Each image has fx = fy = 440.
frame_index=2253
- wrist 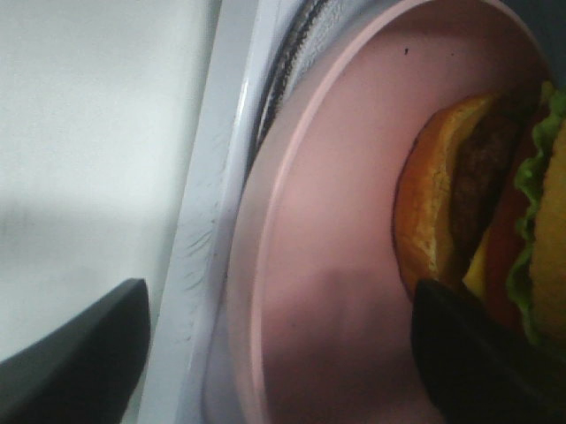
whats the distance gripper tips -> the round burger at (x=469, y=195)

8.7 cm.

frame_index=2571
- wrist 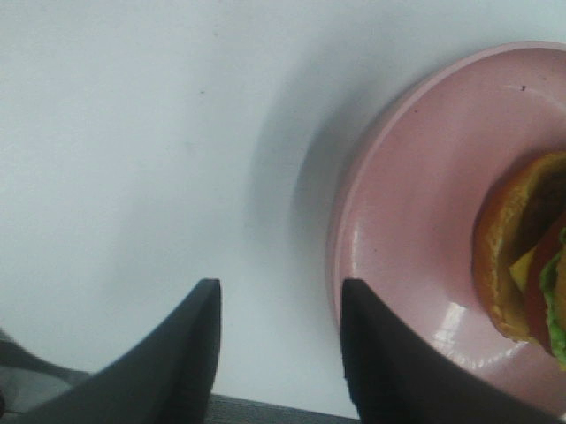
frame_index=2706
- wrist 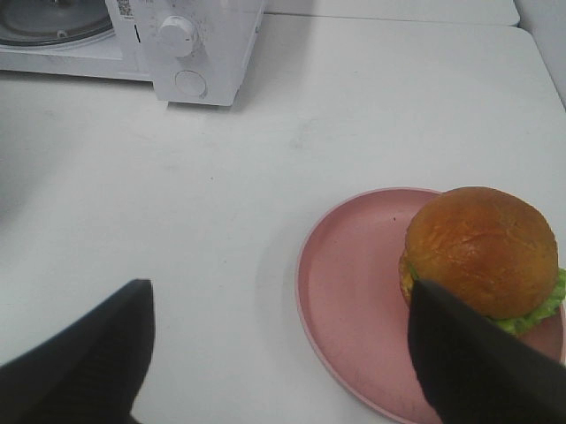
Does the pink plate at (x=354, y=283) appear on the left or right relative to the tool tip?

Right.

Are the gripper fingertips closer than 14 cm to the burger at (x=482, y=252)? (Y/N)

N.

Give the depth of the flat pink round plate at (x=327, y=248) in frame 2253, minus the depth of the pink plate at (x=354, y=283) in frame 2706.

-21.3 cm.

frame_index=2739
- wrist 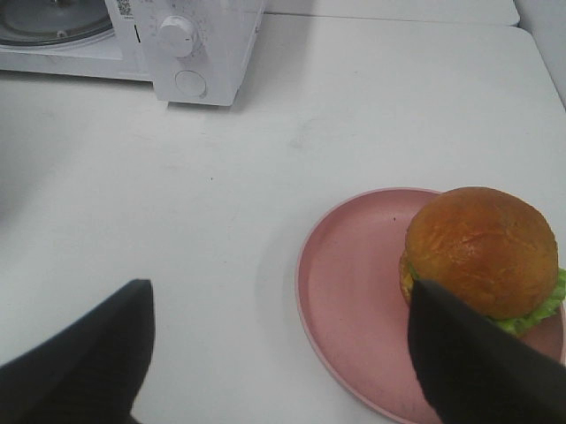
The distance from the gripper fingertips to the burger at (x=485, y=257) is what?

22.1 cm.

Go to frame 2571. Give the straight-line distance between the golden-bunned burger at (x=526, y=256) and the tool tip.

13.9 cm.

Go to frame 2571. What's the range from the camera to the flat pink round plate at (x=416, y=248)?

23.5 cm.

